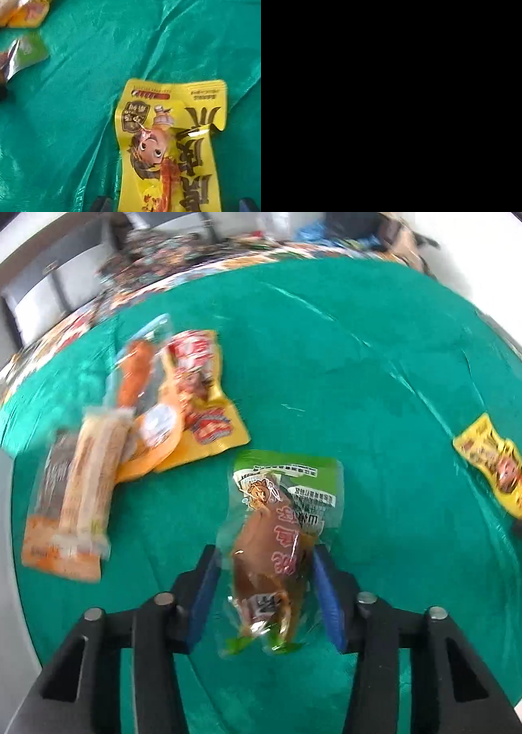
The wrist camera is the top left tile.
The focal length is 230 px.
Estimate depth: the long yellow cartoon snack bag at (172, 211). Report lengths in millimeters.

Its depth is about 101 mm.

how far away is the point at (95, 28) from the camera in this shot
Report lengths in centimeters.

It's roughly 21.0 cm from the lens.

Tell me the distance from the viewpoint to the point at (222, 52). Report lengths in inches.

6.1 in from the camera.

